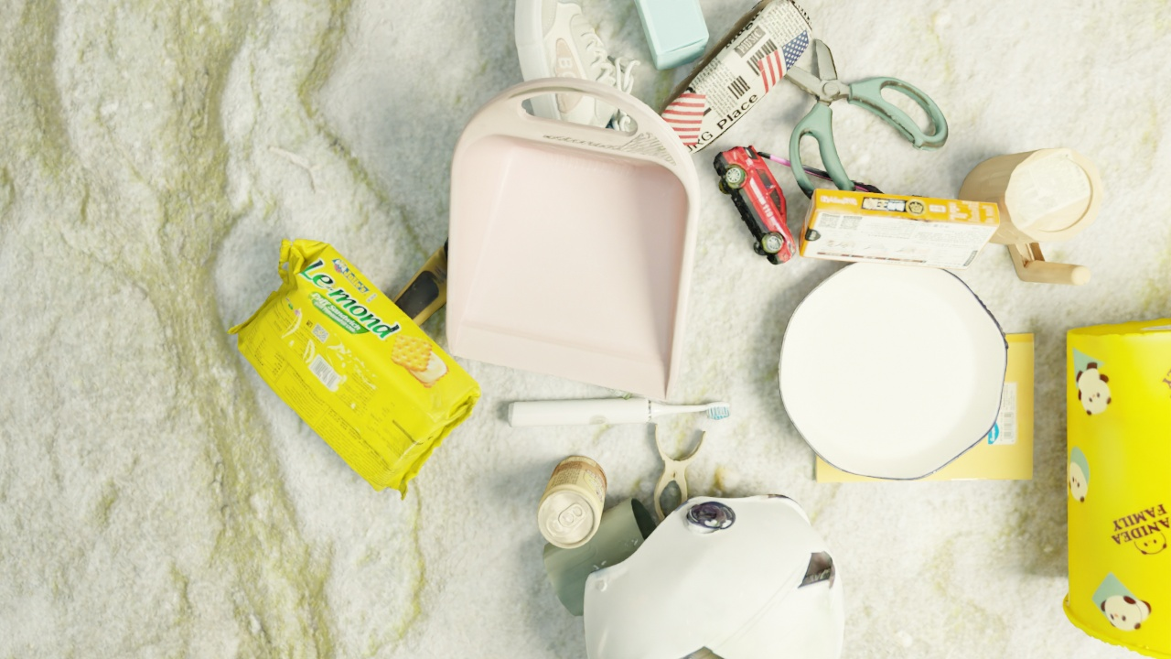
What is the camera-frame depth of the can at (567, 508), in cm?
80.7
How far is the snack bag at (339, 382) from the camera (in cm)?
81.3
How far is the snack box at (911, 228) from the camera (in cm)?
73.9
